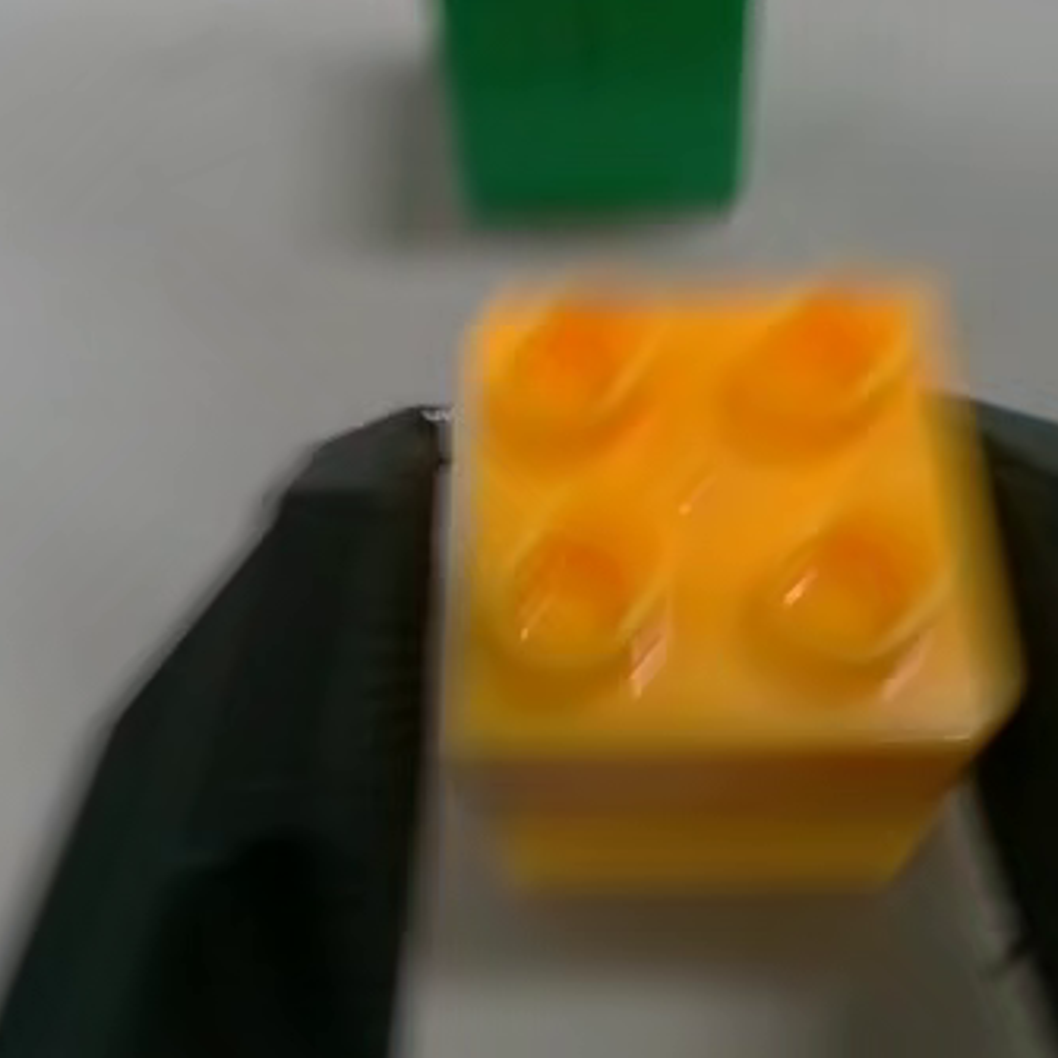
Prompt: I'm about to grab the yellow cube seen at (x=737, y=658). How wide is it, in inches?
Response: Approximately 1.4 inches.

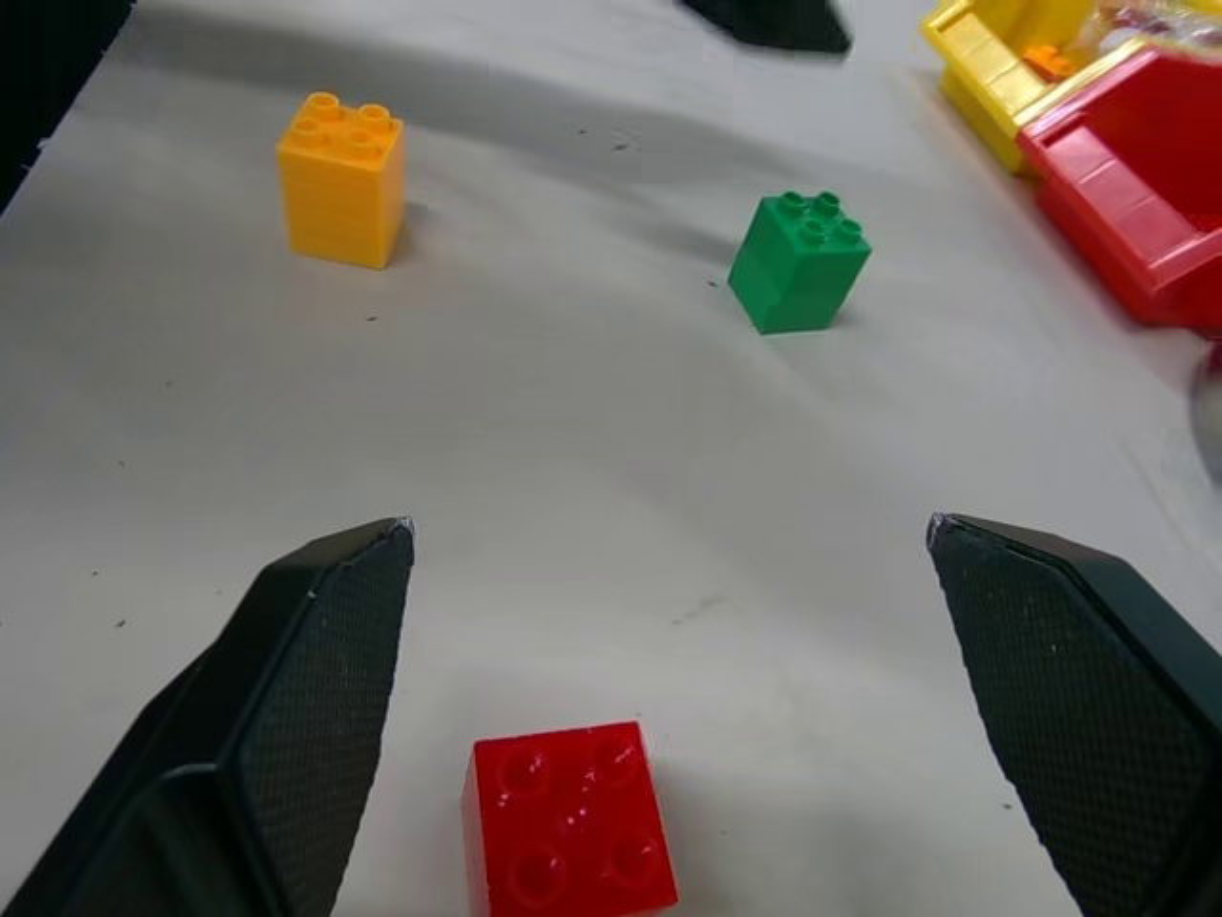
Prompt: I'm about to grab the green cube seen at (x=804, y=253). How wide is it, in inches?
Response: Approximately 1.6 inches.

